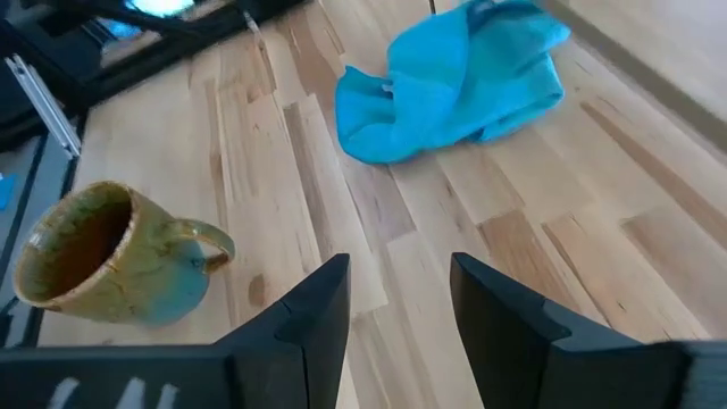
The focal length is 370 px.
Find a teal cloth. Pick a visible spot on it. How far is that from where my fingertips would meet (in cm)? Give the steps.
Where the fingertips would meet: pixel (406, 269), depth ≈ 10.9 cm
Teal cloth: pixel (470, 84), depth ≈ 35.3 cm
Forward = object depth − fingertip depth = 35.3 − 10.9 = 24.4 cm
Right of the fingertips ≈ 8.5 cm
Down from the fingertips ≈ -13.6 cm
Total distance = √(forward² + right² + down²) = √(24.4² + 8.5² + (-13.6)²) = 29.2 cm
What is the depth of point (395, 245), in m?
0.316
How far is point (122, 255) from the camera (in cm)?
24.8
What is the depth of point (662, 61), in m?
0.156
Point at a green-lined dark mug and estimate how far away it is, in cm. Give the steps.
Location: (115, 267)
Edge pixels: (97, 320), (151, 202)
Size in pixels = √((151 − 97)² + (320 − 202)²) = 130 px
Actual size ≈ 9.3 cm
Distance from the camera = focal length × actual size ÷ size in pixels = 370 × 9.3 ÷ 130 = 26.5 cm
